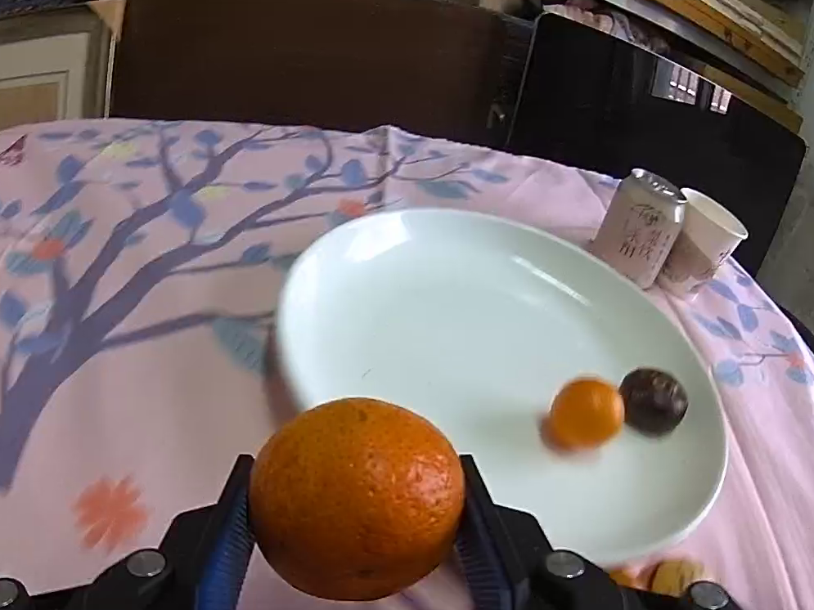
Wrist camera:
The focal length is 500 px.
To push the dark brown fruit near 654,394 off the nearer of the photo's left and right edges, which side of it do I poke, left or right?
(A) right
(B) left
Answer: (B)
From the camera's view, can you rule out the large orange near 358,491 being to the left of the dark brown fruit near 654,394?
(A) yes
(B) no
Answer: (B)
